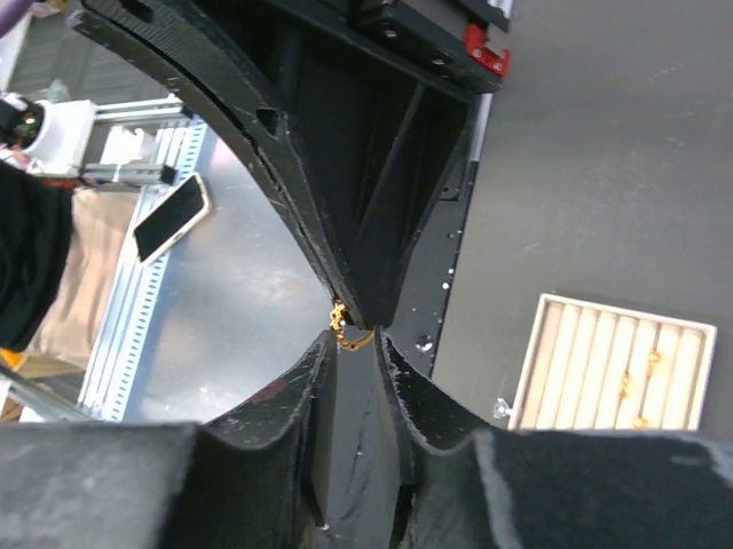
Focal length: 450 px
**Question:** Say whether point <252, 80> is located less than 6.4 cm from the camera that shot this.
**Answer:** no

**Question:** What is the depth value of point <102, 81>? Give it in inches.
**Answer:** ~100.3 in

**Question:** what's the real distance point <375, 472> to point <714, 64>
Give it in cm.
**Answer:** ~51.3 cm

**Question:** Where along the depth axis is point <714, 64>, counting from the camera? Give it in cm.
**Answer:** ~40.6 cm

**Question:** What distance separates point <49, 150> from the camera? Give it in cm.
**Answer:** ~84.0 cm

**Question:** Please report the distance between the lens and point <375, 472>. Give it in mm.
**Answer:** ~478 mm

